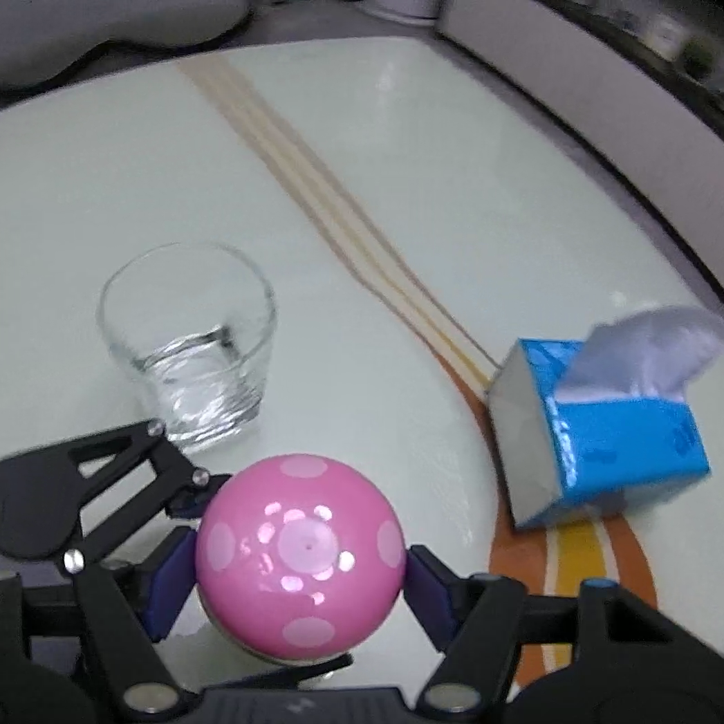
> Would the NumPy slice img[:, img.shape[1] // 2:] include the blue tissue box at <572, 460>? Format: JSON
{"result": "yes"}
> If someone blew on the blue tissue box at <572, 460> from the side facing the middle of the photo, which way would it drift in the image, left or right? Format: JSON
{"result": "right"}
